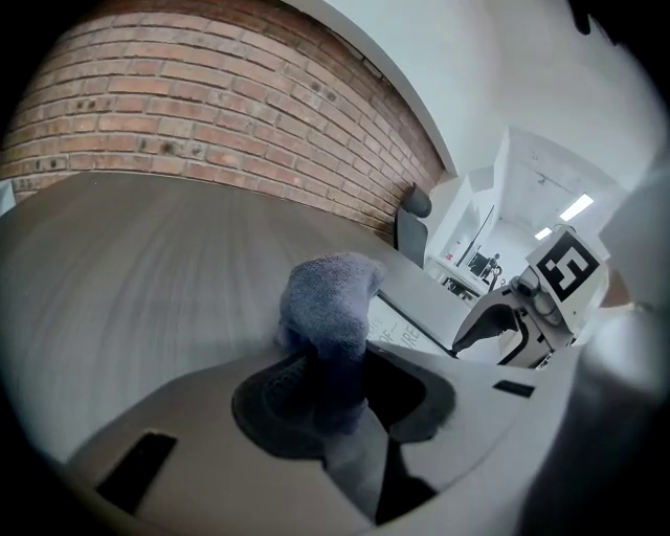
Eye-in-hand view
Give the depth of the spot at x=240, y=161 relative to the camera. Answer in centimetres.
41.9 cm.
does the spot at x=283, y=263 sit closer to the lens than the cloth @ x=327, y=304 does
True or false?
False.
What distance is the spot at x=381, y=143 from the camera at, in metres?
0.657 m.
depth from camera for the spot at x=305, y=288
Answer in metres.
0.088 m.
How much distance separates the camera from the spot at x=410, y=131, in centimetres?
68.6 cm.
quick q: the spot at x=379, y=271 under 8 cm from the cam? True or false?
False.
